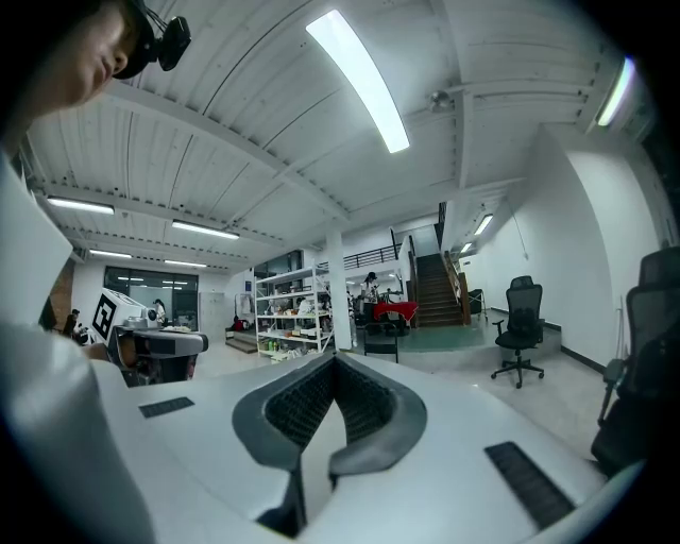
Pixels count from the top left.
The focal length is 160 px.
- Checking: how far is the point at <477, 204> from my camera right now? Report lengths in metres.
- The camera is 2.631 metres from the point at <477, 204>.
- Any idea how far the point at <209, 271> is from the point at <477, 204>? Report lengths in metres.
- 8.470 metres
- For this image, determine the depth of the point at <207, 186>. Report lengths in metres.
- Somewhere near 1.777 metres.
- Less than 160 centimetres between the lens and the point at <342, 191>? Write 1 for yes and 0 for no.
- 0
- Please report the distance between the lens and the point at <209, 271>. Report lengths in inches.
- It's about 209.7 inches away.
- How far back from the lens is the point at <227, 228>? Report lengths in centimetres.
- The depth is 292.7 centimetres.
